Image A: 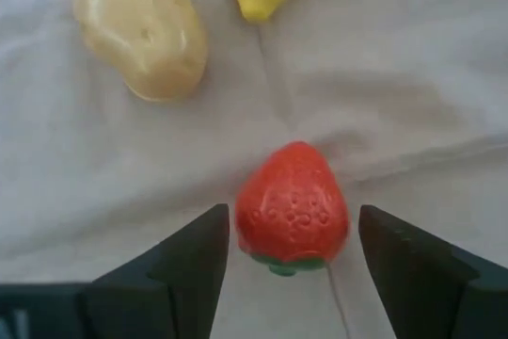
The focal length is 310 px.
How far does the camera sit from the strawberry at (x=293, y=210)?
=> ~10.6 cm
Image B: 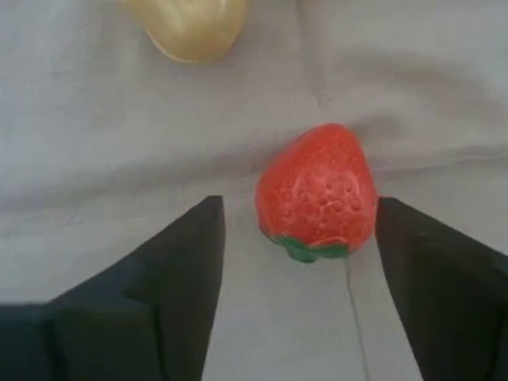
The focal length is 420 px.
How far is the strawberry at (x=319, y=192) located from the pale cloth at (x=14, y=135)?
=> ~13.4 cm
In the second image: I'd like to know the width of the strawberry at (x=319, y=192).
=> ~4.3 cm
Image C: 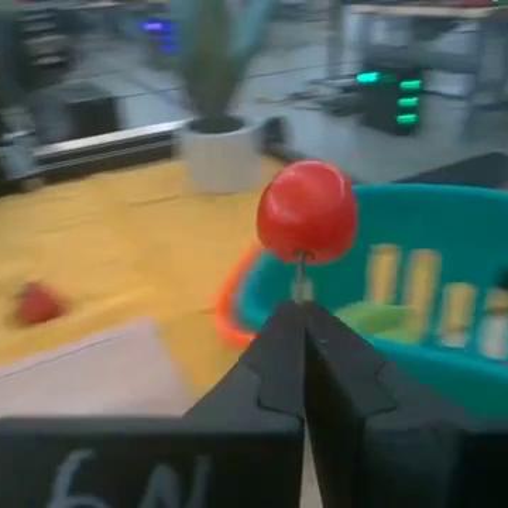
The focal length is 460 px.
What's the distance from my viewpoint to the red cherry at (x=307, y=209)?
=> ~10.7 cm
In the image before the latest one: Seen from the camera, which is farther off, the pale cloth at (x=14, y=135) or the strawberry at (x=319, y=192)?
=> The pale cloth
